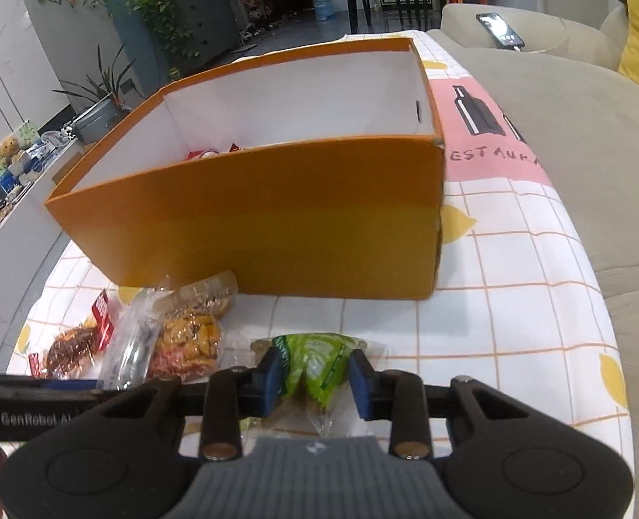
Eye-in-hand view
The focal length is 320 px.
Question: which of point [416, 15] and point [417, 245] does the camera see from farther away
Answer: point [416, 15]

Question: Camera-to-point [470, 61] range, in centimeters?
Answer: approx. 52 centimetres

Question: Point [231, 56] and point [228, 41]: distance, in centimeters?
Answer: approx. 25 centimetres

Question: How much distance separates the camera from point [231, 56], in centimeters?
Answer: approx. 292 centimetres

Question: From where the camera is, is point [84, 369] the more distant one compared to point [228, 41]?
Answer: no

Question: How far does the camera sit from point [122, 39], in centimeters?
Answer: approx. 179 centimetres

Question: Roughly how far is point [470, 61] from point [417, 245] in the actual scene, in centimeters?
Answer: approx. 58 centimetres

